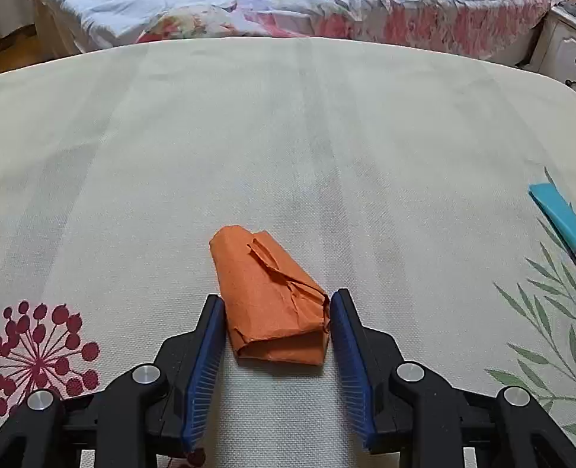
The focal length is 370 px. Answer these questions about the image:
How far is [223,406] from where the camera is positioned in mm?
107

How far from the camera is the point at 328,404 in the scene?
11.0 cm

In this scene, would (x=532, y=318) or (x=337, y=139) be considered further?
(x=337, y=139)

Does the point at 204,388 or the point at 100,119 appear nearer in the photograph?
the point at 204,388

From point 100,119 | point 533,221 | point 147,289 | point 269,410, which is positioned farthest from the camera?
point 100,119

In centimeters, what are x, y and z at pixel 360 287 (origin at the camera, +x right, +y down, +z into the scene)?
(2.8, 2.1, 13.7)

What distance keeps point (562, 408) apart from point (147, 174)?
0.216 metres

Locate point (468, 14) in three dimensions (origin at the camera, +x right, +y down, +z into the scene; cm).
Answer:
(41.3, -48.7, 63.5)

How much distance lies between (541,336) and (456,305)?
0.046 metres

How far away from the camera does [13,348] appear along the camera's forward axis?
10.7cm

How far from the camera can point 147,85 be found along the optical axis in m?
0.212

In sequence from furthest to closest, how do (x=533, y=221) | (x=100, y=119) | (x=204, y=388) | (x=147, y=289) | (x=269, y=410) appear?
(x=100, y=119), (x=533, y=221), (x=147, y=289), (x=269, y=410), (x=204, y=388)

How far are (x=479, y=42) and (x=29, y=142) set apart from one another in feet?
3.142

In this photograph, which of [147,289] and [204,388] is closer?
[204,388]

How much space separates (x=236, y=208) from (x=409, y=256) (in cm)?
7.7

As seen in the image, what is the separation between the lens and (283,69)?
0.755 ft

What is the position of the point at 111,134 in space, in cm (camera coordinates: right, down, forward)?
(-9.9, -5.5, 18.1)

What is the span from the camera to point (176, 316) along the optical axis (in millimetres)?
125

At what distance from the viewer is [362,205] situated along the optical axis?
162 mm

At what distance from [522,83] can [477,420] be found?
31.4 cm

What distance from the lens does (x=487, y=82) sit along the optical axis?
0.250 metres

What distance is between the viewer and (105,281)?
0.129m

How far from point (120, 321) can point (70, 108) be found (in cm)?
15.9
